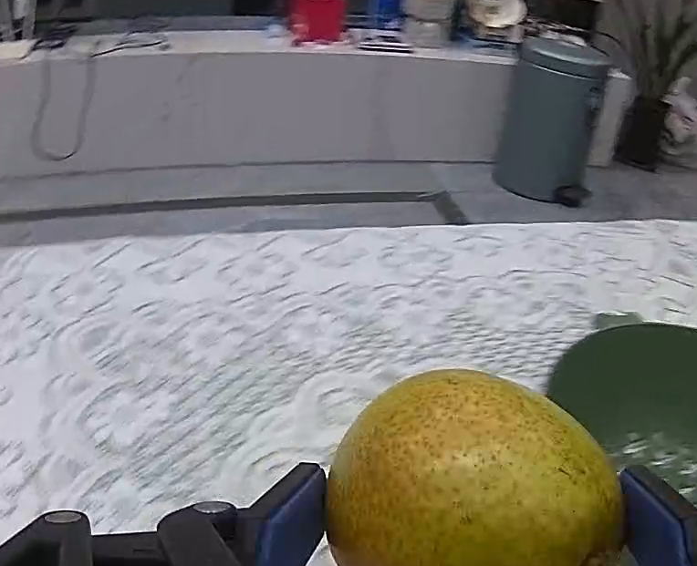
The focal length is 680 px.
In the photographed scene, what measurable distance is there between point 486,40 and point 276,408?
171.1 cm

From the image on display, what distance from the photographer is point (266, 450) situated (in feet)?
1.287

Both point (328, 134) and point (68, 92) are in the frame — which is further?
point (328, 134)

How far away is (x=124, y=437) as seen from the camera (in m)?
0.390

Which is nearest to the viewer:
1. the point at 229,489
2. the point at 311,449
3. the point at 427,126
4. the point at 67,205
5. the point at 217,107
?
the point at 229,489

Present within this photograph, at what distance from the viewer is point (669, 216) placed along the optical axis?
1.784 meters

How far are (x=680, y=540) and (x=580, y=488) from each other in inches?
0.99

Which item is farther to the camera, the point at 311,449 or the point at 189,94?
the point at 189,94

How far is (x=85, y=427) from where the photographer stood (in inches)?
15.51

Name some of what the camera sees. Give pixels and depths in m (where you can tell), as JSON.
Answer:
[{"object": "speckled yellow-green pear", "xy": [475, 500], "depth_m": 0.117}, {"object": "lace cloth", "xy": [65, 364]}, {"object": "green colander", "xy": [667, 382], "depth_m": 0.389}]

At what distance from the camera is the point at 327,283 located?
55.2 centimetres

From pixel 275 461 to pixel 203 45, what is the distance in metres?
1.519

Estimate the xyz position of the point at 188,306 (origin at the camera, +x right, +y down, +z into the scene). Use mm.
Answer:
(-123, 17, 511)

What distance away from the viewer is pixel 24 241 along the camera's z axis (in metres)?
1.396

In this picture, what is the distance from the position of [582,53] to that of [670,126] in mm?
641

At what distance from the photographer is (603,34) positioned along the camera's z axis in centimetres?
202.9

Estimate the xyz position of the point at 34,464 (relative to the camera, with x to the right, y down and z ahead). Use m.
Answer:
(-0.191, 0.103, 0.365)

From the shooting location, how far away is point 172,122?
167.6 cm
